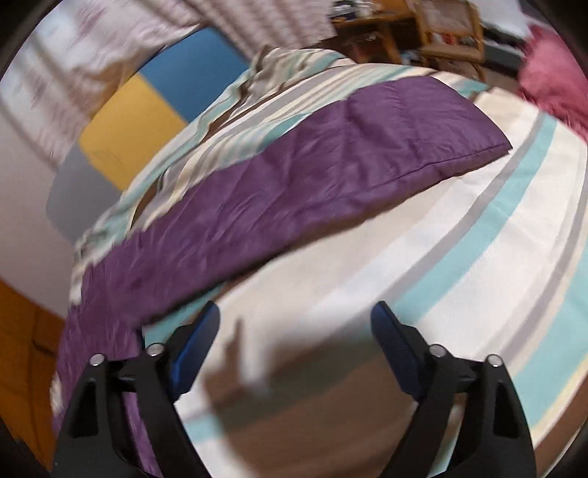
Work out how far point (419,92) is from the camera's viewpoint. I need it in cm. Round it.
around 18 centimeters
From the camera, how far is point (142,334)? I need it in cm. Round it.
around 21 centimeters
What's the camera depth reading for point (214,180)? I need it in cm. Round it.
around 26 centimeters
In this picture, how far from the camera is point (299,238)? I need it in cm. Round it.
around 18 centimeters
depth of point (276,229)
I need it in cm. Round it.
around 19 centimeters
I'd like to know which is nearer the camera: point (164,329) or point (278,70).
point (164,329)
